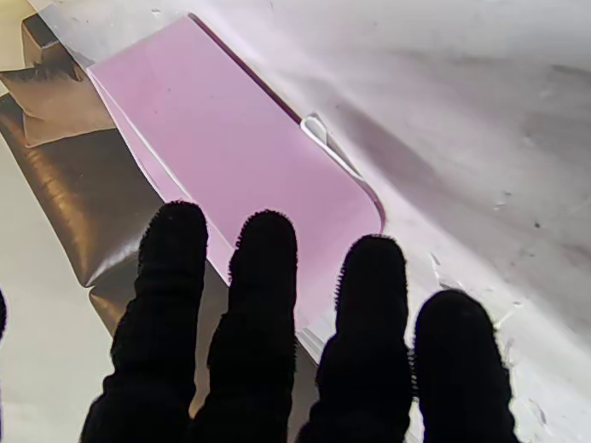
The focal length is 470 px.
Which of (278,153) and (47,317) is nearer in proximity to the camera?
(278,153)

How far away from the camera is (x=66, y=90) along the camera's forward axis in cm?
76.2

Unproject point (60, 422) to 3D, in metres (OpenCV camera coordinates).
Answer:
(-0.282, 0.243, 0.504)

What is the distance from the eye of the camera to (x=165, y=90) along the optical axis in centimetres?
22.1

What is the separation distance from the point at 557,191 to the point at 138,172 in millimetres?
639

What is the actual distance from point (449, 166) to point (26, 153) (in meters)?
0.719

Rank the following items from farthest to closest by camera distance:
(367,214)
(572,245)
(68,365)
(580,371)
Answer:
(68,365)
(367,214)
(580,371)
(572,245)

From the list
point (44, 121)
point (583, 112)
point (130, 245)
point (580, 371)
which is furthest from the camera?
point (44, 121)

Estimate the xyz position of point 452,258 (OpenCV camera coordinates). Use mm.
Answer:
(56, 14, 183)

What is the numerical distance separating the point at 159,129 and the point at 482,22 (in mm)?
140

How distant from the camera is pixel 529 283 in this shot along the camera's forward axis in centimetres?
15.6

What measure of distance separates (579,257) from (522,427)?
114 millimetres

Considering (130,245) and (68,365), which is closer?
(68,365)

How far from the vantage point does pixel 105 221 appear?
25.25 inches

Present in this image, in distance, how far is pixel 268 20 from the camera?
0.189 metres

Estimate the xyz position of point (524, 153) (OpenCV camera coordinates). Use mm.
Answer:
(56, -16, 130)

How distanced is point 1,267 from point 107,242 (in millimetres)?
157

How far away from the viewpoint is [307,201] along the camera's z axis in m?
0.196

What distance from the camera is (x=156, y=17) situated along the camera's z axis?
0.975 ft

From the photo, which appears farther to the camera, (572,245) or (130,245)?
(130,245)

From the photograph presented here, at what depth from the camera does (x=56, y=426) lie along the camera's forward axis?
1.643 feet

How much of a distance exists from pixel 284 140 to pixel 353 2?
2.83 inches

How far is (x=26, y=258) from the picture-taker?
0.607 meters
